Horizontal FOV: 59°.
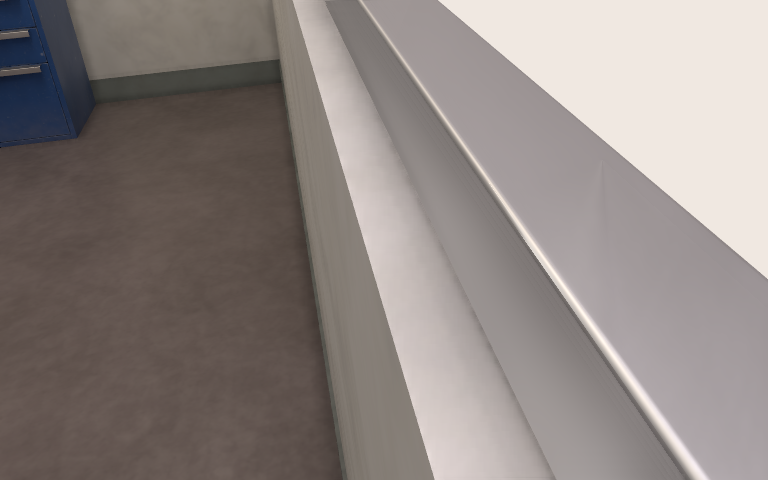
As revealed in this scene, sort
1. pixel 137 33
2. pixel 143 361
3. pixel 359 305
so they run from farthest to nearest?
1. pixel 137 33
2. pixel 143 361
3. pixel 359 305

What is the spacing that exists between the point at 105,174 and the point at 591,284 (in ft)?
9.312

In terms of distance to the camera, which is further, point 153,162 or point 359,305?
point 153,162

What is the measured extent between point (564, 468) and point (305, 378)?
1544 millimetres

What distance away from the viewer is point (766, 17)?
10.9 cm

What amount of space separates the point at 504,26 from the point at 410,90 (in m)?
0.049

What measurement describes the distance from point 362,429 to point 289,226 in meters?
1.898

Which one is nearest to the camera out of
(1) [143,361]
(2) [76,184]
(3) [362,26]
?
(3) [362,26]

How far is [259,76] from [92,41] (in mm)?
805

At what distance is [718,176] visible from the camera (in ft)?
0.418

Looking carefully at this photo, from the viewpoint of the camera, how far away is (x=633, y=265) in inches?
4.42

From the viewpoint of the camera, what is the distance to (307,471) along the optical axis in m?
1.383

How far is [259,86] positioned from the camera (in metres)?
3.523

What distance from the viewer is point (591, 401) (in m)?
0.102

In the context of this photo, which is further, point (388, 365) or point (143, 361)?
point (143, 361)

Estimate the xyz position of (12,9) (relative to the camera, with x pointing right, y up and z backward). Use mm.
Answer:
(-1492, 926, -2749)

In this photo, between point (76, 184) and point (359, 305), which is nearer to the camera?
point (359, 305)

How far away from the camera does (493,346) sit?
0.505ft

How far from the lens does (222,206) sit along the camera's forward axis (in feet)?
7.878

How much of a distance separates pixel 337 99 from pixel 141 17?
3.344 m

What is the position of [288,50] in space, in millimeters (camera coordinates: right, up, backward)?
(-129, 256, -924)

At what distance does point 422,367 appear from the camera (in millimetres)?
153

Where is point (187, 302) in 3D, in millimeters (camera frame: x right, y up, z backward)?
(-550, -175, -1916)
